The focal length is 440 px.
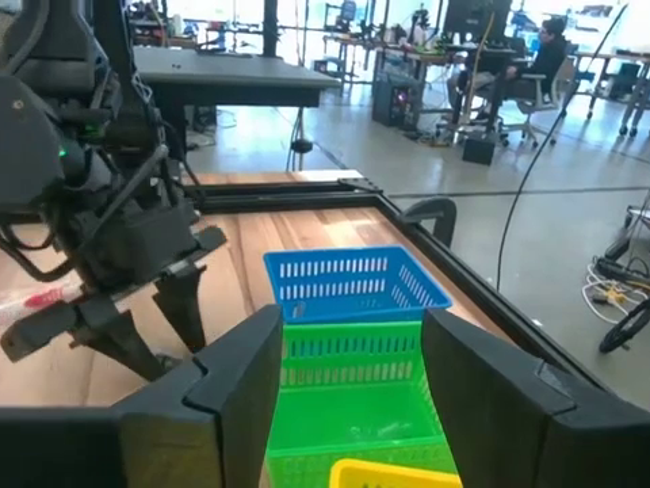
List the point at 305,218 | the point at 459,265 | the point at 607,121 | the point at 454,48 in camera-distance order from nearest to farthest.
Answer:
the point at 459,265, the point at 305,218, the point at 454,48, the point at 607,121

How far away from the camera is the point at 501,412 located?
70 mm

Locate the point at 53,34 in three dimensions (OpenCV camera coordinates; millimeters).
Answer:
(-169, -130, 269)

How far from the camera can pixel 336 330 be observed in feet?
1.112

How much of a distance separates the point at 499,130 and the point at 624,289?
2.821 metres

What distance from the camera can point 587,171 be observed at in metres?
4.089

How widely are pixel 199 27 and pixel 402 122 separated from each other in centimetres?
228.3

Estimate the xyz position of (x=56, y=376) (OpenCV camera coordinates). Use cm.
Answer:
(-21.5, 10.5, 34.5)

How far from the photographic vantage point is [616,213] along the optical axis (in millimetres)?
3182

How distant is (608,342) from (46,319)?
2044mm

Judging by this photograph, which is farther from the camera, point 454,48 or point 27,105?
point 454,48

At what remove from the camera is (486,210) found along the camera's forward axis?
305.3 centimetres

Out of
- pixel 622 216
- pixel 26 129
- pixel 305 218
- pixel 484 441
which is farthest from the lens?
pixel 622 216

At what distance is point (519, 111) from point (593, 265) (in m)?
2.972

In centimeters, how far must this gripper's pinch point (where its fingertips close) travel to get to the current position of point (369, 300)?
37.0

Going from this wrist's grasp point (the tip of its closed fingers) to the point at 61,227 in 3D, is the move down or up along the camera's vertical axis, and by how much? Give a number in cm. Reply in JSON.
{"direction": "up", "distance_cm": 3.0}

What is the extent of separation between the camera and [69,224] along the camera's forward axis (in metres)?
0.286

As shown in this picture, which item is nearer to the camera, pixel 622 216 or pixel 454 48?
pixel 622 216

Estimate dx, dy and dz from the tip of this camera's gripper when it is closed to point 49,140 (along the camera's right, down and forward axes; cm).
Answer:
(-15.5, -7.4, 12.0)

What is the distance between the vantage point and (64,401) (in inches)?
12.73

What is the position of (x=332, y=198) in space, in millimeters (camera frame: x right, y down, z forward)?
(11, -72, 697)

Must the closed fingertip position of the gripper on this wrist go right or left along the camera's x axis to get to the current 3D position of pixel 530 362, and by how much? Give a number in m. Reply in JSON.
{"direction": "right", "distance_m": 0.025}

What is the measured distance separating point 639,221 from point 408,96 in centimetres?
259.2

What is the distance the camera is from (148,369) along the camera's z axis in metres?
0.329

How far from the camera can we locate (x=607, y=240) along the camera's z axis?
275.4 centimetres

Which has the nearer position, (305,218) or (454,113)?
(305,218)

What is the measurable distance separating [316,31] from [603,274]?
360.1 cm
